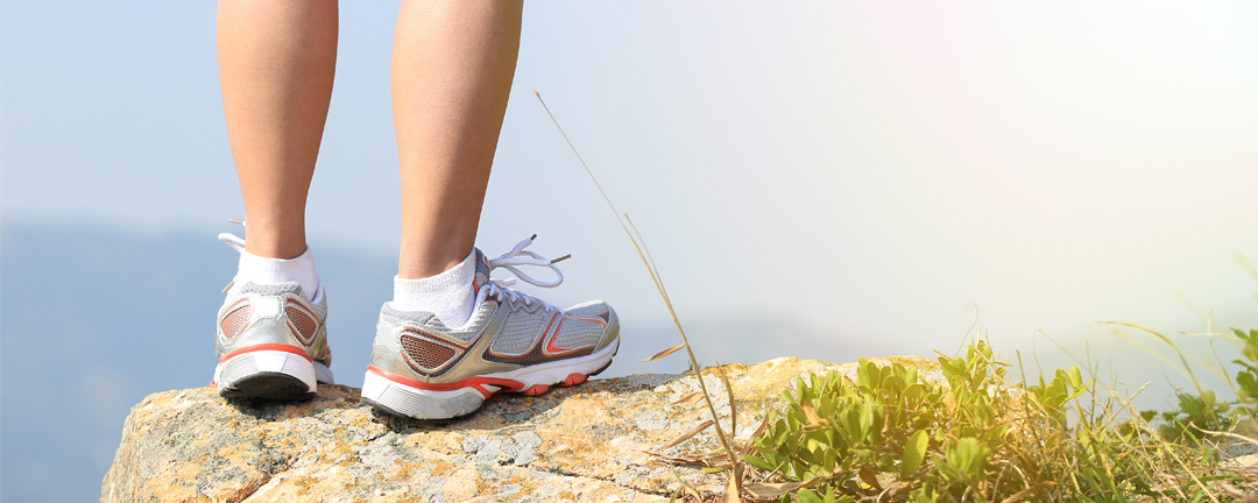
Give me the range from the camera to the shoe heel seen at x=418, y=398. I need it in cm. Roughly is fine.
89 centimeters

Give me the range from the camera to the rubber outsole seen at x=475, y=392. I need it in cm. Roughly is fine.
94 centimeters

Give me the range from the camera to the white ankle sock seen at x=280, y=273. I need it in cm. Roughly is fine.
94 centimeters

